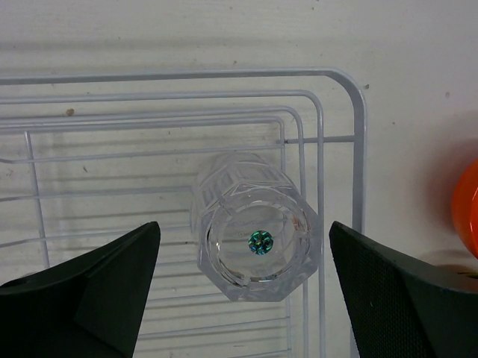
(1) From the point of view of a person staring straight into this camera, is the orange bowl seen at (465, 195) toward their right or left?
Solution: left
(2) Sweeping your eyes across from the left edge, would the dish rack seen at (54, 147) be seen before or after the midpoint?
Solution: before
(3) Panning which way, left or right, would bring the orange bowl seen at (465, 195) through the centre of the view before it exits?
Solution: right
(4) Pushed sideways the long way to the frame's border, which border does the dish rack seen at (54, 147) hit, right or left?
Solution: right
